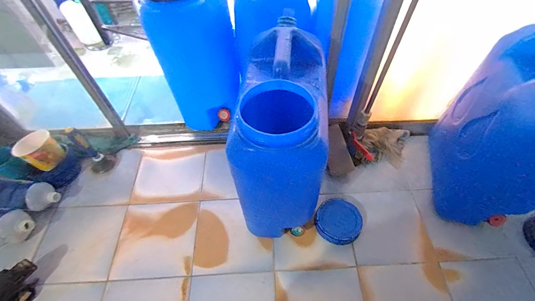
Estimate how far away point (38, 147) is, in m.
0.705
